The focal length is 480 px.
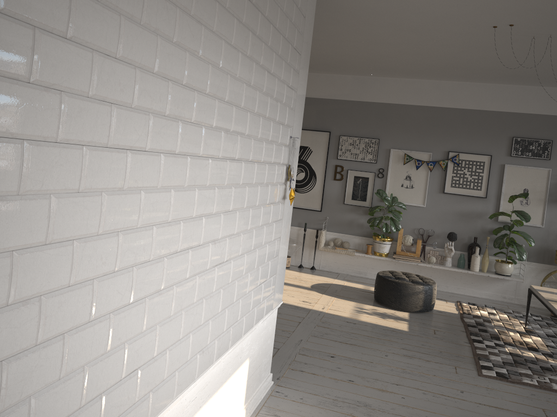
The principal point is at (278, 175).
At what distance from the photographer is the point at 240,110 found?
2.20 m

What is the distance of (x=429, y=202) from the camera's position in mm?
6964

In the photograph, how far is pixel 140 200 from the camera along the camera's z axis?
4.83 ft

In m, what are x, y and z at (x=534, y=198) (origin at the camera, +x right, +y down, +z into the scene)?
(3.50, 0.32, 6.56)

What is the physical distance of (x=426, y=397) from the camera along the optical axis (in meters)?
3.48

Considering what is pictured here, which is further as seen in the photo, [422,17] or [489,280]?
[489,280]

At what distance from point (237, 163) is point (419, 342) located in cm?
328

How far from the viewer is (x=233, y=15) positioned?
6.60 feet

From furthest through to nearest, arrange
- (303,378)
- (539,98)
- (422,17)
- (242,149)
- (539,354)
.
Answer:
1. (539,98)
2. (539,354)
3. (422,17)
4. (303,378)
5. (242,149)

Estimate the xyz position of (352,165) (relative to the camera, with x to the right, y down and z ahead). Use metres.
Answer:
(1.12, -0.15, 7.27)

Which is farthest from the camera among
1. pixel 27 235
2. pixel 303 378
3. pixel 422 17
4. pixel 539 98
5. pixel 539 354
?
pixel 539 98

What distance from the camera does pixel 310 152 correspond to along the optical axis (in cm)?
743

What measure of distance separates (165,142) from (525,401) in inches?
137

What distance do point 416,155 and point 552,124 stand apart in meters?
1.81

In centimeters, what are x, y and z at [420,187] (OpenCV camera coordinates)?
(206, 17, 698)

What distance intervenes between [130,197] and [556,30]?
4.25 meters

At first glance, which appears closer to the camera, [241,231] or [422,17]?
[241,231]

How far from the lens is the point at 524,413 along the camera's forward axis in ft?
11.1

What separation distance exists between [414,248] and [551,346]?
2.37 meters

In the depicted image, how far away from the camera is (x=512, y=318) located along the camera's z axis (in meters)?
5.74

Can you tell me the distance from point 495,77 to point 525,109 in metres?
0.74

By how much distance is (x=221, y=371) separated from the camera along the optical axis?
2422mm

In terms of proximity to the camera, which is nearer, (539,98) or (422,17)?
(422,17)
